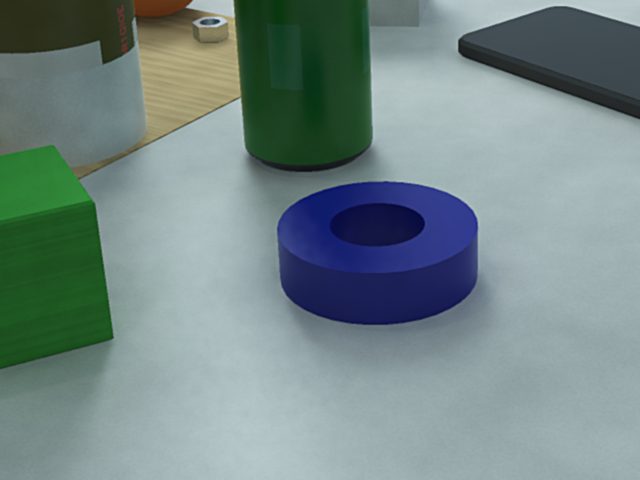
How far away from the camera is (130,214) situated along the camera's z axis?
0.50 meters

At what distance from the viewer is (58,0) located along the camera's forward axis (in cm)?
50.4

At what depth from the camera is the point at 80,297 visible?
405mm

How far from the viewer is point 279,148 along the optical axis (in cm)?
51.6

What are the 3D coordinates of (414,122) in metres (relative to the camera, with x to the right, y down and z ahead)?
(0.041, -0.050, 0.563)

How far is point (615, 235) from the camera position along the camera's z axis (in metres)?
0.46

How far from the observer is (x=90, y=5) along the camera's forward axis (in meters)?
0.51

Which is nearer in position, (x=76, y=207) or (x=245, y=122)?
(x=76, y=207)

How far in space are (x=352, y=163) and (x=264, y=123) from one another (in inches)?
1.59

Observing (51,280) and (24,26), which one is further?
(24,26)

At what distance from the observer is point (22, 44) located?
509 mm

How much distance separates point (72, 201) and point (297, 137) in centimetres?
13.8

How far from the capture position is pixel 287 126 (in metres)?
0.51

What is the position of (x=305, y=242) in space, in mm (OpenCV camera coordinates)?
(-5, 1, 429)

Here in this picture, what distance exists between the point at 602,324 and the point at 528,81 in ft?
0.70

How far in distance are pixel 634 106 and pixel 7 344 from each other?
0.29 meters

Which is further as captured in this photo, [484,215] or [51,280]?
[484,215]
